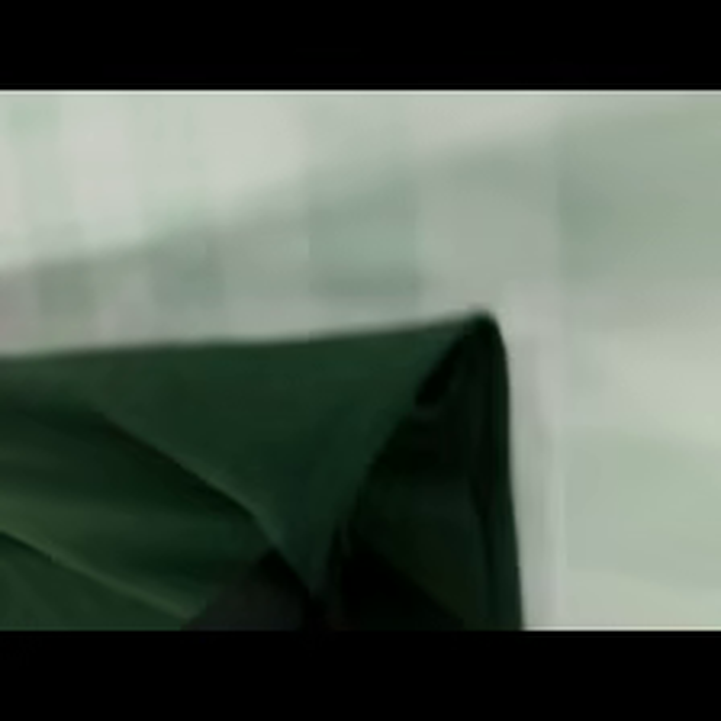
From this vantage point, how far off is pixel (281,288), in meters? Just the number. 0.250
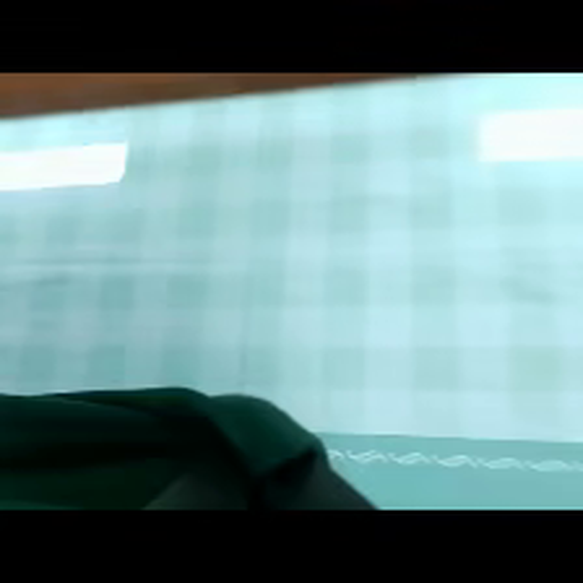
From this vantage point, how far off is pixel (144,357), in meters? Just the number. 0.600
